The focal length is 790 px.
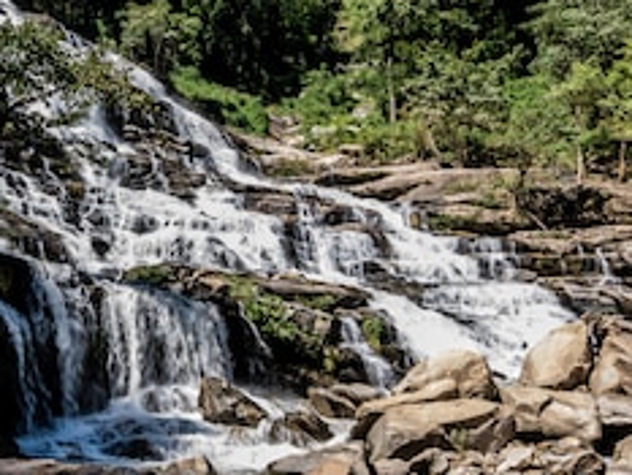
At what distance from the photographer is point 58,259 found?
62.3 ft

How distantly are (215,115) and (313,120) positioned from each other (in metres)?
6.48

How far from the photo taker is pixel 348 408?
16078 mm

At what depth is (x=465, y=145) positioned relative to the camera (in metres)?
36.8

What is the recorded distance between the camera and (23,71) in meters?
17.1

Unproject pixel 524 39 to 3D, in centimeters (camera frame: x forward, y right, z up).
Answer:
(5276, 1222, 1227)

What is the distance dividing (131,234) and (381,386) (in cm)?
874

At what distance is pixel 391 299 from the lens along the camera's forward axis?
833 inches

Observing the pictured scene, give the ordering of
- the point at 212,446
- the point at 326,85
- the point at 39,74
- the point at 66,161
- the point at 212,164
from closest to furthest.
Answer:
the point at 212,446, the point at 39,74, the point at 66,161, the point at 212,164, the point at 326,85

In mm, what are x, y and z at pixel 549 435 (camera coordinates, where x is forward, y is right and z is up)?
(13811, 3492, -3106)

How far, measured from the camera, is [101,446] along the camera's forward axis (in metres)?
12.7

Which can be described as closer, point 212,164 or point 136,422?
point 136,422

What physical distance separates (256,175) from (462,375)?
20.9m

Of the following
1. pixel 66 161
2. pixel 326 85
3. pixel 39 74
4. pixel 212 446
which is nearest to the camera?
pixel 212 446

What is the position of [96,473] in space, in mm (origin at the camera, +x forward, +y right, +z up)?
(7070, -2021, -2175)

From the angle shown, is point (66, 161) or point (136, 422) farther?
point (66, 161)

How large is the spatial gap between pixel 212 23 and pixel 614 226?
111 feet

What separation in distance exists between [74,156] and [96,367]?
1457 cm

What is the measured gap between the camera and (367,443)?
1298 centimetres

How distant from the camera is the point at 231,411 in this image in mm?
14822

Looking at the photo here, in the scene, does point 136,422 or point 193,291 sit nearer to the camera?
point 136,422

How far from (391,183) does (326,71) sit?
28.6 meters

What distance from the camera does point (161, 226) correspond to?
23.3m
